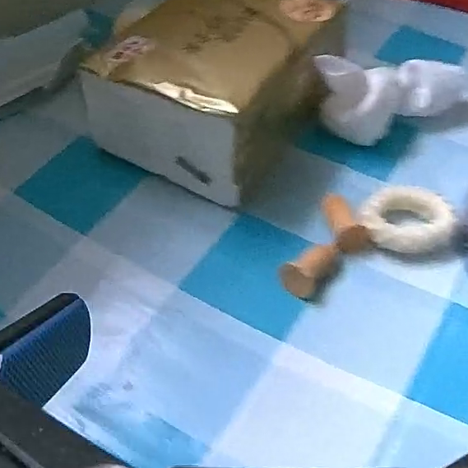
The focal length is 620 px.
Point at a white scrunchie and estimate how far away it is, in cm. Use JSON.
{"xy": [435, 227], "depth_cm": 28.6}
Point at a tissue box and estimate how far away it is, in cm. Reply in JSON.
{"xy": [211, 82], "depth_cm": 28.5}
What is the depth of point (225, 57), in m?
0.30
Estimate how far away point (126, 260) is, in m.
0.28
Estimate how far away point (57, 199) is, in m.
0.30
